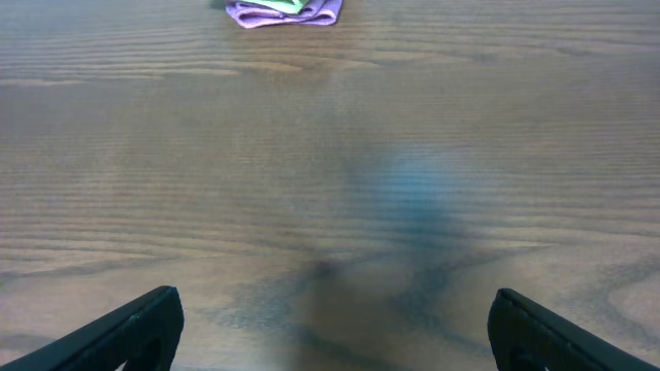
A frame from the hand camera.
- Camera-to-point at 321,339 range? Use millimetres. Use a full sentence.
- The camera sees the point at 321,339 at a depth of 198 millimetres.
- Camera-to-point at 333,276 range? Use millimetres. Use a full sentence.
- The camera sees the point at 333,276 at a depth of 217 millimetres.
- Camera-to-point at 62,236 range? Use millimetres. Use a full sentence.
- The camera sees the point at 62,236 at a depth of 243 millimetres.
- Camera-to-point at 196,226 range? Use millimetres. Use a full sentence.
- The camera sees the point at 196,226 at a depth of 241 millimetres.
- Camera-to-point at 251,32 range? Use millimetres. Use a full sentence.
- The camera sees the point at 251,32 at a depth of 350 millimetres.
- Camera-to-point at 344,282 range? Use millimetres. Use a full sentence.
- The camera sees the point at 344,282 at a depth of 214 millimetres.
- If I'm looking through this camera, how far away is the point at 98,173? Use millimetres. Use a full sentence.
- From the look of it, the point at 98,173 is 269 millimetres from the camera.
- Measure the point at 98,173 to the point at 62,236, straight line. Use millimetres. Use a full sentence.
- distance from the point at 98,173 to the point at 62,236 is roughly 55 millimetres
